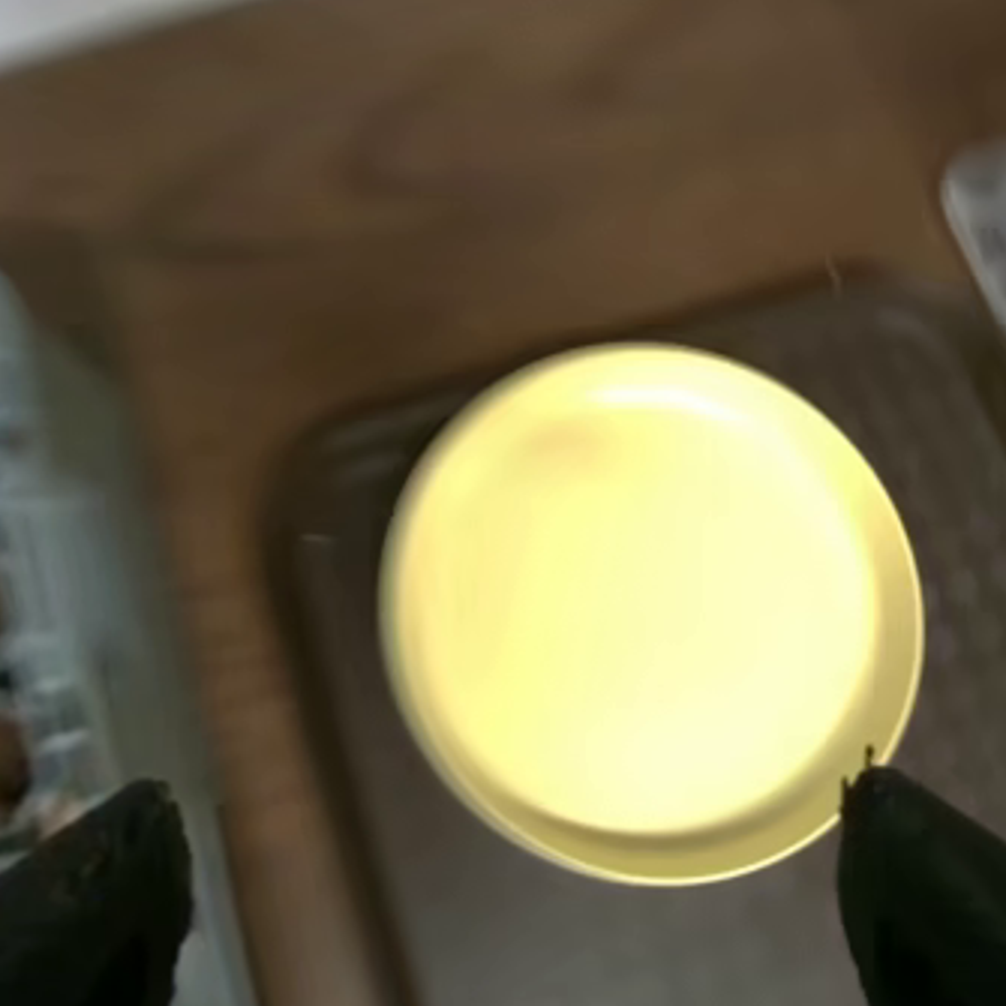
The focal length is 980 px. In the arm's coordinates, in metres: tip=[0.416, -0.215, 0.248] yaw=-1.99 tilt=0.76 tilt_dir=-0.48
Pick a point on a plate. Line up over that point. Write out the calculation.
Plate: at (653, 599)
Going straight down, the gripper lands at: (448, 801)
Gap right in the picture ~ 0.072 m
Gap up in the picture ~ 0.070 m
Picture right, in the arm's axes = (cos(yaw), sin(yaw)) = (cos(-1.99), sin(-1.99)) = (-0.407, -0.913)
Picture up, in the arm's axes = (-sin(yaw), cos(yaw)) = (0.913, -0.407)
Move = gap right * picture right + gap up * picture up = 0.072 * (-0.407, -0.913) + 0.070 * (0.913, -0.407) = (0.035, -0.094) m
Goal = tip + move = (0.416, -0.215) + (0.035, -0.094) = (0.451, -0.309) m
Length of the move = sqrt(0.035**2 + (-0.094)**2) = 0.100 m
Lined up to begin with (within 0.02 m)? 0.100 >= 0.02, so no
